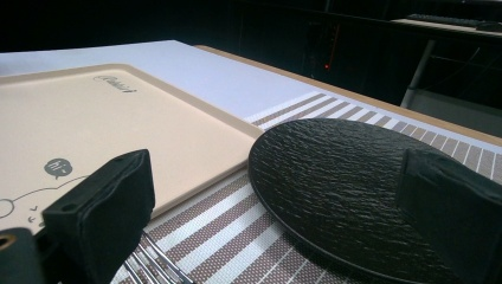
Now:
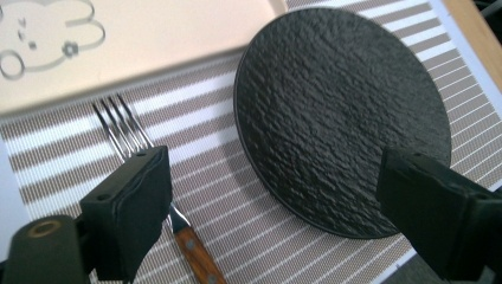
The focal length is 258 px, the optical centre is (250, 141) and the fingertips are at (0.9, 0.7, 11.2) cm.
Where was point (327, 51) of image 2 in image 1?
[312, 146]
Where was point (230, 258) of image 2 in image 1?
out of view
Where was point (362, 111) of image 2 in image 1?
[373, 175]
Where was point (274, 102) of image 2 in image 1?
[294, 191]
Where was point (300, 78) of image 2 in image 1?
[304, 170]
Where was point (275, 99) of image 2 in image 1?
[294, 189]
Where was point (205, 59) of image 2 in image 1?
[215, 183]
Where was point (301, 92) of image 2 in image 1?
[312, 179]
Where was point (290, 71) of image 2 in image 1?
[293, 167]
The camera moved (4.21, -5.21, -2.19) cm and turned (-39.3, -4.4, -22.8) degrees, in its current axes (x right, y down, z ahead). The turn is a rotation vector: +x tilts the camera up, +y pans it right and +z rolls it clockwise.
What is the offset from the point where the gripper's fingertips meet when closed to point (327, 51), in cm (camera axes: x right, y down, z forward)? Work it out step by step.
In image 1: (312, 146)
Lens distortion: small
Without the rotation = (312, 146) rotated by (39.3, 4.4, 22.8) degrees = (383, -19)
Disparity in y = -19 - 51 = -70 px
Pixels from centre = -19 - 141 = -160 px
Depth = (focal length * move down - pixels from centre * move ahead) / disparity = (258 * (-5.21) - (-160) * (-2.19)) / (-70) = (-1344.18 - 350.4) / (-70) = -1694.58 / (-70) = 24.2 cm
Right of the camera = (x - centre x) * depth / focal length = (327 - 250) * 24.2 / 258 = 7.2 cm
Down from the camera = (y - centre y) * depth / focal length = (51 - 141) * 24.2 / 258 = -8.4 cm
Offset = (right, down, depth) - fingertips = (7.2, -8.4, 24.2) - (0.9, 0.7, 11.2) = (6.3, -9.1, 13.0) cm
Between the fingers? no
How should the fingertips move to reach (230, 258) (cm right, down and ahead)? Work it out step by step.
In image 1: out of view, so can't triangulate
Estimated depth ≈ 18.7 cm
Right of the camera = (x - centre x) * depth / focal length = (230 - 250) * 18.7 / 258 = -1.4 cm
Down from the camera = (y - centre y) * depth / focal length = (258 - 141) * 18.7 / 258 = 8.5 cm
Offset = (right, down, depth) - fingertips = (-1.4, 8.5, 18.7) - (0.9, 0.7, 11.2) = (-2.3, 7.8, 7.5) cm
Between the fingers? no
